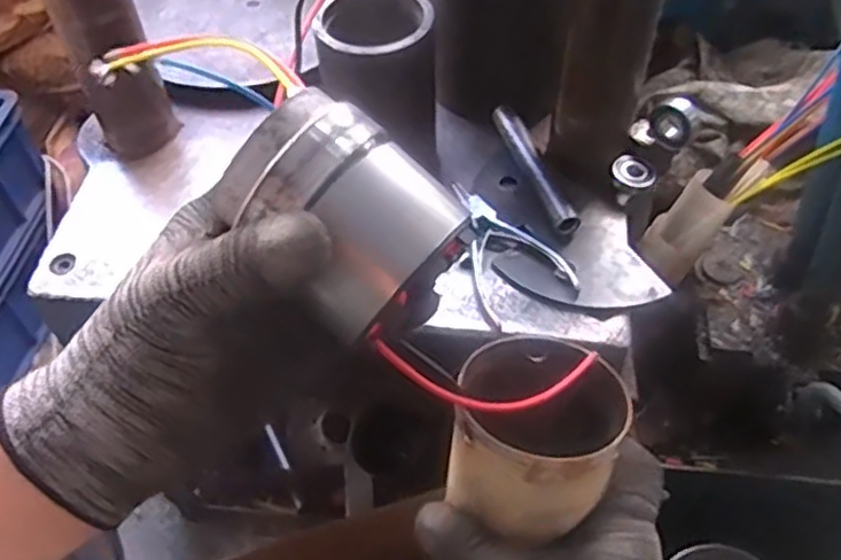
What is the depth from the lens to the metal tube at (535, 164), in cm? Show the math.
Edge pixels: (497, 107), (572, 234)
True size across the view ≈ 12.0 cm
Apparent size = √((572 − 497)² + (234 − 107)²) = 147 px
Focal length ≈ 770 px
Distance = focal length × true size ÷ apparent size = 770 × 12.0 ÷ 147 = 62.9 cm
